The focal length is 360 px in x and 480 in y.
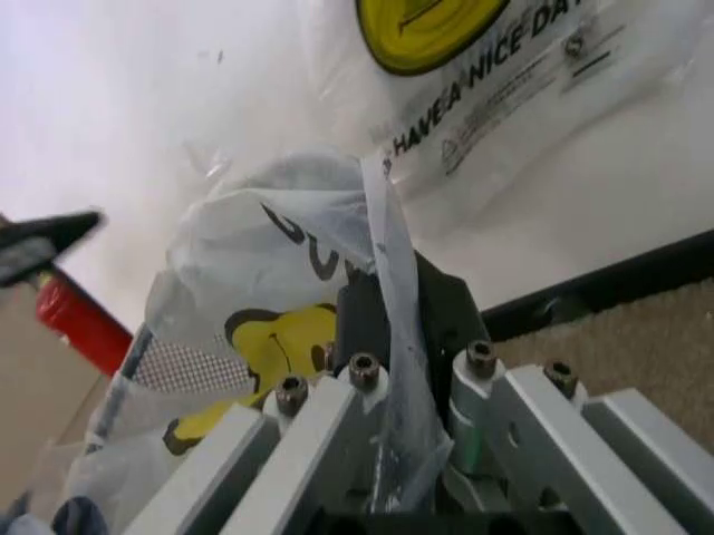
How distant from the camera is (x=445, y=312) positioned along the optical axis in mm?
105

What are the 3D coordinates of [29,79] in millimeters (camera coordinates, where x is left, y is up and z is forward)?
(427, 189, 472)

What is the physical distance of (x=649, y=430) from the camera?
0.066 m

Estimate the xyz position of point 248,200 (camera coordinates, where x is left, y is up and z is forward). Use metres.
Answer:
(0.045, 0.023, 0.155)

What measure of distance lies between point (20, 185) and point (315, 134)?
52.9 cm

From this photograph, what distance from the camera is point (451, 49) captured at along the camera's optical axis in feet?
1.071

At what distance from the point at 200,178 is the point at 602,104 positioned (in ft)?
1.567

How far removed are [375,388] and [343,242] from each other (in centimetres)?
5.3

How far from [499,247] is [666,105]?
18.8cm

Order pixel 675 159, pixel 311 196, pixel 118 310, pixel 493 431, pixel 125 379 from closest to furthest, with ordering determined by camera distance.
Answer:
pixel 493 431, pixel 311 196, pixel 125 379, pixel 675 159, pixel 118 310

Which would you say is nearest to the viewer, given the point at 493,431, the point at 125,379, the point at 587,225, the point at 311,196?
the point at 493,431

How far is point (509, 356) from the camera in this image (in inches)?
20.23

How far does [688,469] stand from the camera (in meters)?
0.060

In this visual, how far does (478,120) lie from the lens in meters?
0.358

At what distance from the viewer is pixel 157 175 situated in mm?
515

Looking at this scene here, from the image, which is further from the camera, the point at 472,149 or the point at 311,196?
the point at 472,149

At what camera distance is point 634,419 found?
0.068m

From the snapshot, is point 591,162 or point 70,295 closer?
point 591,162

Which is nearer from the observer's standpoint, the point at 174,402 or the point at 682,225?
the point at 174,402

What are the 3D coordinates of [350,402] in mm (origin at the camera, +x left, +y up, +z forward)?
(1, -20, 74)

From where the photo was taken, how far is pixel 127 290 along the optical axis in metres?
0.685

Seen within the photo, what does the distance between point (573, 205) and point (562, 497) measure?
0.408 metres

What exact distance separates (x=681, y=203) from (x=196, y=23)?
20.97 inches
